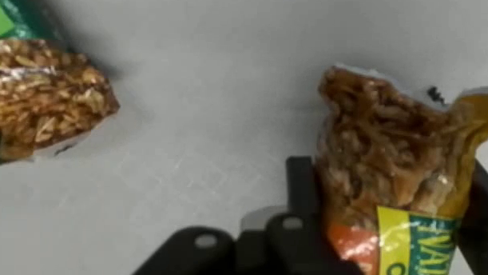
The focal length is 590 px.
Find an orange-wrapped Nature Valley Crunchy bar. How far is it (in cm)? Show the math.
Location: (399, 141)
Opposite edges: (318, 152), (464, 210)
Size in pixels = sqrt((464 - 318)**2 + (210 - 152)**2) = 157 px
Real size ~ 3.9 cm
Depth = focal length * real size / size in pixels = 590 * 3.9 / 157 = 14.7 cm
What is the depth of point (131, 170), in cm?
21.5
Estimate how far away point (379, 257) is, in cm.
14.5
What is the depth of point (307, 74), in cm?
20.1
